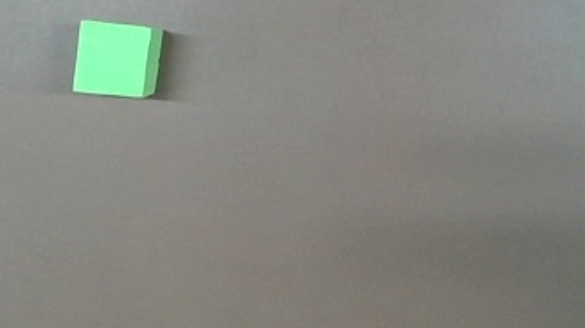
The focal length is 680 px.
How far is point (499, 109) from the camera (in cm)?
61.6
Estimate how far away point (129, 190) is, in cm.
63.6
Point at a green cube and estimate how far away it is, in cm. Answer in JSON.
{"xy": [118, 53], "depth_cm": 56.3}
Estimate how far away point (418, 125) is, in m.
0.62
